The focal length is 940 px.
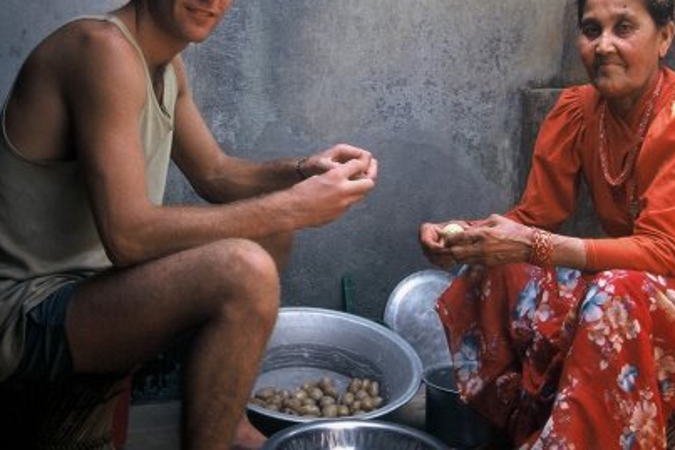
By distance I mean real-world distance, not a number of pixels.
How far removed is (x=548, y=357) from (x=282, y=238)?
931 millimetres

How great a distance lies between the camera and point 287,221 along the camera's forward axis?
2.64m

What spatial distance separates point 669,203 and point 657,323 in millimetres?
358

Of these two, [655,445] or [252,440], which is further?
[252,440]

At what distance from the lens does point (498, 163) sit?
4.49 metres

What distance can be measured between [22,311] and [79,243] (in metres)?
0.29

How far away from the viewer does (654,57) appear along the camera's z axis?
2964 mm

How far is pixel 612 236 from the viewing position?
328 cm

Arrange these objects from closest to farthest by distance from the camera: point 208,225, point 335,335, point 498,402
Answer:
point 208,225 < point 498,402 < point 335,335

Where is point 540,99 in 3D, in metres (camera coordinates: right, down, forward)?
(0.94, -0.58, 4.37)

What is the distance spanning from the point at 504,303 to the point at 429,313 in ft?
4.19

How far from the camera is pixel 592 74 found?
302 cm

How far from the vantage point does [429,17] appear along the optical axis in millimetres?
4265

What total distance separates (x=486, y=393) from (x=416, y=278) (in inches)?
51.0

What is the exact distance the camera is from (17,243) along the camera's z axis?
275 centimetres

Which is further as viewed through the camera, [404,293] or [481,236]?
[404,293]

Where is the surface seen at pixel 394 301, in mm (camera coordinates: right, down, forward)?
(255, 346, 4221)

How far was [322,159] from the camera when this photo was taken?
2.97 metres

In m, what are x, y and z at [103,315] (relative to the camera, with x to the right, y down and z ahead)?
(-0.63, 0.24, 2.52)

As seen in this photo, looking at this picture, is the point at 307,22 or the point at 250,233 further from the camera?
the point at 307,22

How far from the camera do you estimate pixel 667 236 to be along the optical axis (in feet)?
9.09

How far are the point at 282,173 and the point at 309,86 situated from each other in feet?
3.09

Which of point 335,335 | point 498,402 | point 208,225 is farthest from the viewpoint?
point 335,335
